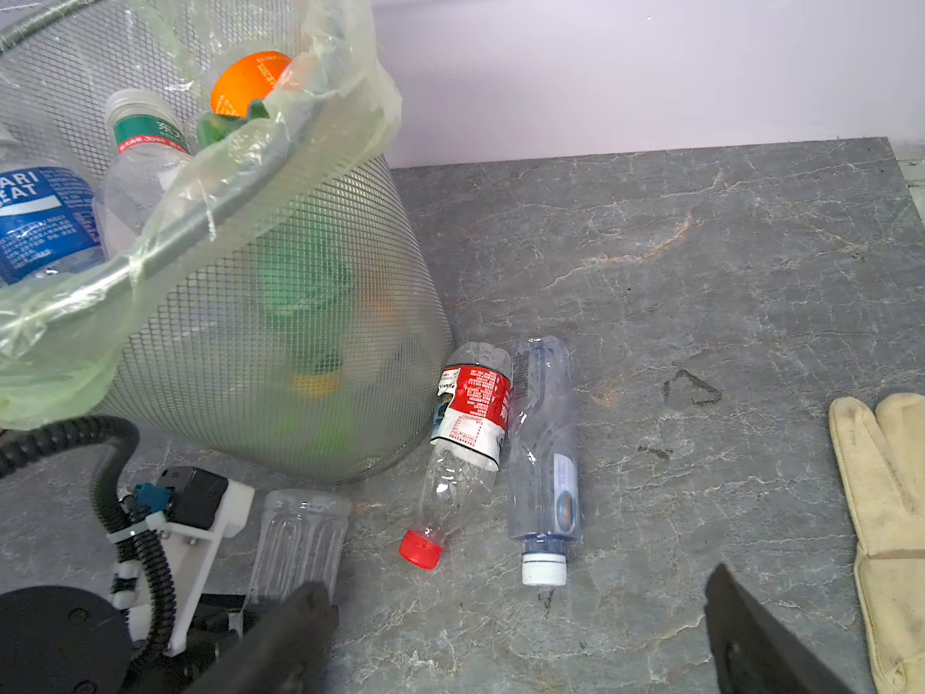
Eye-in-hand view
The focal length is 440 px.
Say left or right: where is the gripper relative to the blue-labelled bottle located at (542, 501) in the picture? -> left
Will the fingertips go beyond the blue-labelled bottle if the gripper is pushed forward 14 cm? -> no
